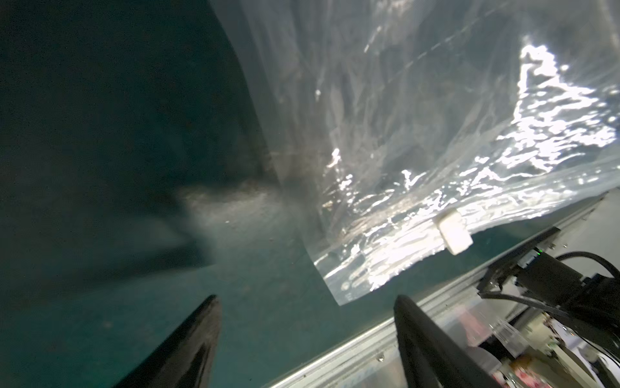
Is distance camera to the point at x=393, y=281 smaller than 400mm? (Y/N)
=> Y
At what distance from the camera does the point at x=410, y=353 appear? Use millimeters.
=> 84mm
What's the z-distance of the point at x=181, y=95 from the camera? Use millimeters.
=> 68mm
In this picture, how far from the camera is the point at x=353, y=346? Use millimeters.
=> 239mm
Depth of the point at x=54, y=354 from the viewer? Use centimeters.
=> 9.2cm
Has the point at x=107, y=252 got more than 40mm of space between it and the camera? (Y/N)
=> Y
